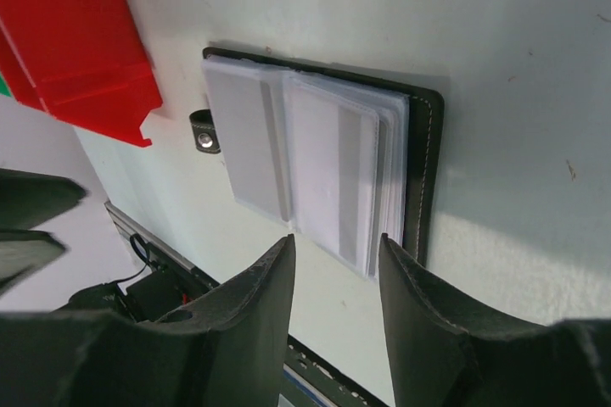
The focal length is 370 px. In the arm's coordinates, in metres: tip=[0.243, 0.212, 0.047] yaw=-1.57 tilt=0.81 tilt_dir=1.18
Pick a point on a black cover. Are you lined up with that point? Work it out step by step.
Black cover: pixel (425, 97)
Going straight down, the gripper lands at: (375, 218)
Gap right in the image ≈ 0.013 m
Gap up in the image ≈ 0.057 m
Image right, in the arm's axes = (cos(yaw), sin(yaw)) = (cos(-1.57), sin(-1.57)) = (0.001, -1.000)
Image up, in the arm's axes = (-sin(yaw), cos(yaw)) = (1.000, 0.001)
Move = gap right × image right + gap up × image up = 0.013 × (0.001, -1.000) + 0.057 × (1.000, 0.001) = (0.057, -0.013) m
Goal = tip + move = (0.243, 0.212) + (0.057, -0.013) = (0.300, 0.199) m
Distance to move = √(0.057² + (-0.013)²) = 0.058 m
Lined up (within 0.02 m)? 0.058 ≥ 0.02, so no
